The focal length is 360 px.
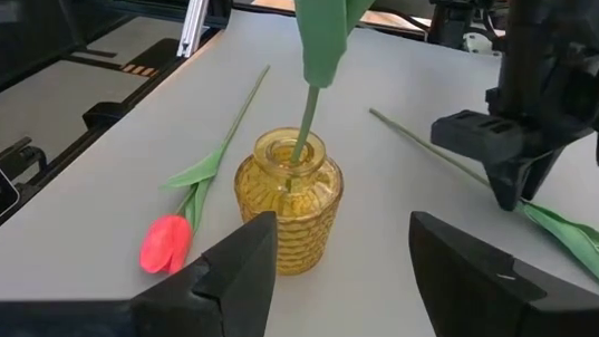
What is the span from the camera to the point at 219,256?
0.245ft

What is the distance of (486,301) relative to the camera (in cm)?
6.6

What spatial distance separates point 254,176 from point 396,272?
0.135 m

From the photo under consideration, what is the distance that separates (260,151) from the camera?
22.4 centimetres

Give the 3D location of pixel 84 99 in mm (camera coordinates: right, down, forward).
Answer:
(-1082, -346, 1830)

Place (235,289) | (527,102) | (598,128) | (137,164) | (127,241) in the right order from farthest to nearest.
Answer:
1. (137,164)
2. (127,241)
3. (527,102)
4. (598,128)
5. (235,289)

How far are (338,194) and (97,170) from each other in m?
0.242

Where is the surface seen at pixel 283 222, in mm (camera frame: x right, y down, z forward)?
(-9, 32, 218)

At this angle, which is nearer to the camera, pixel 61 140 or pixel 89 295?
pixel 89 295

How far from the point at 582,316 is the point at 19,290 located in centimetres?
31.8

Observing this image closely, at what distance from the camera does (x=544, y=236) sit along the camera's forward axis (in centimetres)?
30.5

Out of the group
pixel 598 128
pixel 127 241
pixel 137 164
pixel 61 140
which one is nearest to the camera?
pixel 598 128

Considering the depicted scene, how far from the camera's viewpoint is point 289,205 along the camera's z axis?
219 millimetres

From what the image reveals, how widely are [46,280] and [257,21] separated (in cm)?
49.0

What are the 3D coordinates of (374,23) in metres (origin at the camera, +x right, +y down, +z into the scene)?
(0.128, -0.248, 0.611)

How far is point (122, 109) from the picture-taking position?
1.343ft

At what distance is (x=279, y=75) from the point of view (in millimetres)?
486

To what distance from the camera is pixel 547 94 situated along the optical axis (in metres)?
0.243

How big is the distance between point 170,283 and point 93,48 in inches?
104.56

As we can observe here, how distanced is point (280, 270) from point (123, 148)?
0.707 feet

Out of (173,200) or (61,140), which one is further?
(61,140)

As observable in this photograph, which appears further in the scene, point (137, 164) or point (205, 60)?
point (205, 60)

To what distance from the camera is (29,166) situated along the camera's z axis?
12.62 inches
